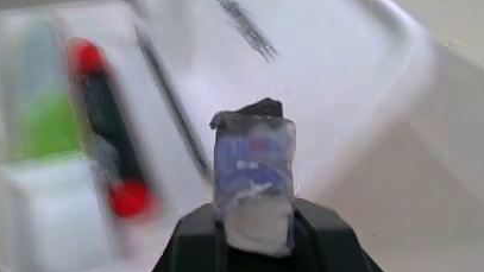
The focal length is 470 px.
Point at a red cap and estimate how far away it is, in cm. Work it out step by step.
Location: (129, 197)
Opposite edges: (111, 207), (147, 190)
Span in the image = √((147 − 111)² + (207 − 190)²) = 40 px
Real span ≈ 1.7 cm
Depth = focal length × real span ÷ span in the image = 470 × 1.7 ÷ 40 = 20.0 cm
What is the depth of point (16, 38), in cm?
27.1
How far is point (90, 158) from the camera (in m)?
0.210
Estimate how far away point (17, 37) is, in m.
0.272
